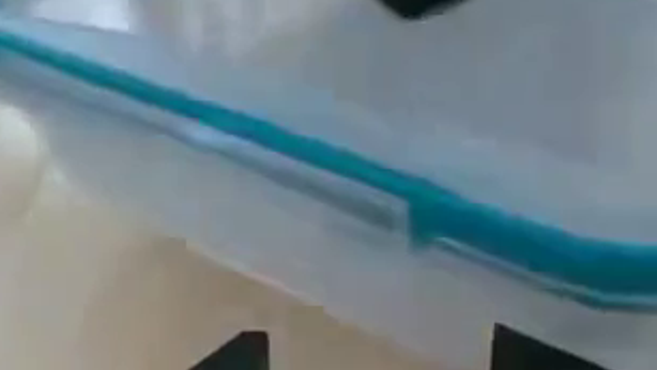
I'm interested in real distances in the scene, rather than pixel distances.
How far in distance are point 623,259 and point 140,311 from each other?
136 millimetres

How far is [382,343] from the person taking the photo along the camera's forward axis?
16.9 cm

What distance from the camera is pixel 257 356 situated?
0.090 metres

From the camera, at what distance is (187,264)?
19.7cm

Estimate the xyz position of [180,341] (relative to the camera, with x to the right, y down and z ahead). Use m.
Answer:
(-0.039, 0.041, 0.178)

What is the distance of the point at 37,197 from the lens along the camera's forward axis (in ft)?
0.748

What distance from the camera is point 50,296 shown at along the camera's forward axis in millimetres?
196

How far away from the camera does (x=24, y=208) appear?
0.225m

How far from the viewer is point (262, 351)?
93 mm

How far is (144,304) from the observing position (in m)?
0.189

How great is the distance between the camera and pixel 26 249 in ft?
0.693

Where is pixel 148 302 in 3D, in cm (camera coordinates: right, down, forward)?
(-5.0, 3.3, 18.9)

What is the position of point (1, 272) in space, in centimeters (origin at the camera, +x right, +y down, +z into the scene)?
(-9.9, 2.6, 20.6)
